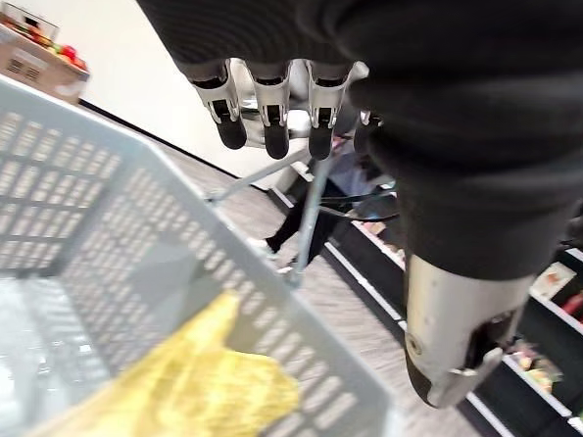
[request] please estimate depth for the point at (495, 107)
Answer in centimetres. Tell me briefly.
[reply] Seen from the camera, the point at (495, 107) lies at a depth of 5.6 cm.
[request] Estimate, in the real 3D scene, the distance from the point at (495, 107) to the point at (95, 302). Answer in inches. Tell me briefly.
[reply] The point at (495, 107) and the point at (95, 302) are 13.3 in apart.
